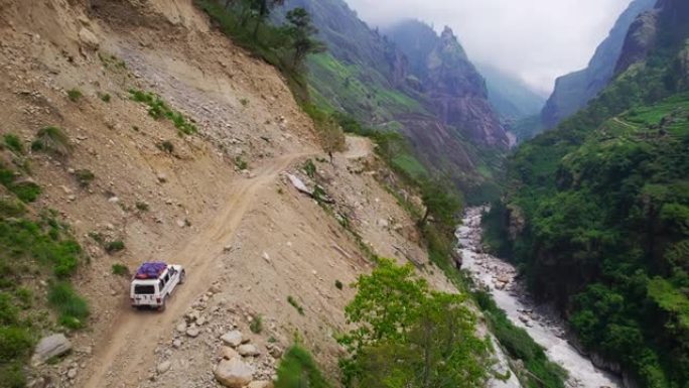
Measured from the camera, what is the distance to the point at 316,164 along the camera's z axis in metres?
48.3

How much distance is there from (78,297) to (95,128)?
13685 millimetres

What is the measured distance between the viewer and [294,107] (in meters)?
56.3

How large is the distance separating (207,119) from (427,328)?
99.6ft

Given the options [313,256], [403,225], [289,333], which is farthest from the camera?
[403,225]

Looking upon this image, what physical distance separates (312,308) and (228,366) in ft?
30.2

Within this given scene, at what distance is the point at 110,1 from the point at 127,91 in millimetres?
12134

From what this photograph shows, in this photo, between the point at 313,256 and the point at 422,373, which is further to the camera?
the point at 313,256

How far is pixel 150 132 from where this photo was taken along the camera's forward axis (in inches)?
1395

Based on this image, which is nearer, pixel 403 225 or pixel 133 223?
pixel 133 223

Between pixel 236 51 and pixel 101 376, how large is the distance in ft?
137

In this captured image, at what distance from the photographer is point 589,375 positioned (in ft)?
249

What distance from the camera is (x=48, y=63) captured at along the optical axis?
31859 millimetres

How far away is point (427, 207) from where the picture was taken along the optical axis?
61031mm

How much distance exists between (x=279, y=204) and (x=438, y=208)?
93.8 feet

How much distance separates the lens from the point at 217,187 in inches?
1439

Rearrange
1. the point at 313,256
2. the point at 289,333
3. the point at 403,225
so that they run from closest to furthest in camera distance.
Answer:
the point at 289,333, the point at 313,256, the point at 403,225

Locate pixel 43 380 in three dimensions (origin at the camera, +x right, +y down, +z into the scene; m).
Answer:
(-11.21, 6.95, 17.92)

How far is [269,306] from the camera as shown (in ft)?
82.8

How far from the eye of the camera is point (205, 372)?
19.7 meters

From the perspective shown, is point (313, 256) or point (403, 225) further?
point (403, 225)

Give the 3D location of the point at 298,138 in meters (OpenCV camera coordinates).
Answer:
(-5.04, -6.09, 52.81)

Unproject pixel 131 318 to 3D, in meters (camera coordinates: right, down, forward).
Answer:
(-9.97, 5.84, 22.48)
